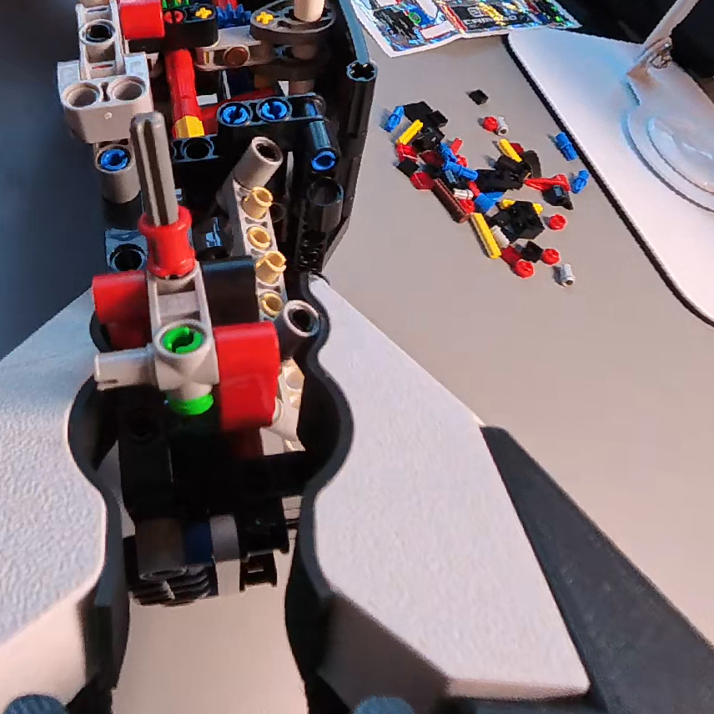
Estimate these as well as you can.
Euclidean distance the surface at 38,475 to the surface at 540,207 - 30.6 cm
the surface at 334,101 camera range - 16.6 cm
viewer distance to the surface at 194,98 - 14.9 cm
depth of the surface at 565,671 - 7.0 cm
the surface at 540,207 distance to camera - 34.5 cm
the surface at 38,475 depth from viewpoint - 7.8 cm
